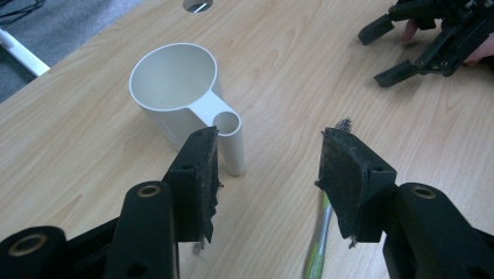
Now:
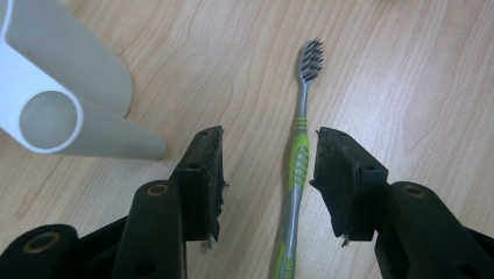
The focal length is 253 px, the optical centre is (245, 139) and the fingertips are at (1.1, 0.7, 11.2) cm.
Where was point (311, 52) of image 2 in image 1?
[344, 125]
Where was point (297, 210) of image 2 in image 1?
[328, 222]
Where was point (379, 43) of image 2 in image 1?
[388, 127]
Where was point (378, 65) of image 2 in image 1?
[388, 140]
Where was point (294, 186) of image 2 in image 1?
[327, 205]
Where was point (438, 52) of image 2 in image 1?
[429, 139]
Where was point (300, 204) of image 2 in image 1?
[330, 218]
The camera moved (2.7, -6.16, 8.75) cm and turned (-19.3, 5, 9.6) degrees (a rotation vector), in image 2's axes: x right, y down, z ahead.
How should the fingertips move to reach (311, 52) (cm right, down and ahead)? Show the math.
Match in image 1: (344, 125)
Lens distortion: small
Corrected for the turn = (344, 125) rotated by (19.3, -5, -9.6) degrees = (316, 20)
Shift in y = 20 - 52 = -32 px
Pixels from centre = 20 - 139 = -119 px
Depth = (focal length * move down - pixels from centre * move ahead) / shift = (253 * (-6.16) - (-119) * 8.75) / (-32) = (-1558.48 - (-1041.25)) / (-32) = -517.23 / (-32) = 16.2 cm
Right of the camera = (x - centre x) * depth / focal length = (311 - 245) * 16.2 / 253 = 4.2 cm
Down from the camera = (y - centre y) * depth / focal length = (52 - 139) * 16.2 / 253 = -5.6 cm
Offset = (right, down, depth) - fingertips = (4.2, -5.6, 16.2) - (1.1, 0.7, 11.2) = (3.1, -6.3, 5.0) cm
Between the fingers? no
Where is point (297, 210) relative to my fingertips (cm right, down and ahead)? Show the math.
Match in image 1: (328, 222)
Lens distortion: small
Corrected for the turn = (328, 222) rotated by (19.3, -5, -9.6) degrees = (306, 121)
Shift in y = 121 - 210 = -89 px
Pixels from centre = 121 - 139 = -18 px
Depth = (focal length * move down - pixels from centre * move ahead) / shift = (253 * (-6.16) - (-18) * 8.75) / (-89) = (-1558.48 - (-157.5)) / (-89) = -1400.98 / (-89) = 15.7 cm
Right of the camera = (x - centre x) * depth / focal length = (297 - 245) * 15.7 / 253 = 3.2 cm
Down from the camera = (y - centre y) * depth / focal length = (210 - 139) * 15.7 / 253 = 4.4 cm
Offset = (right, down, depth) - fingertips = (3.2, 4.4, 15.7) - (1.1, 0.7, 11.2) = (2.1, 3.7, 4.5) cm
Between the fingers? no
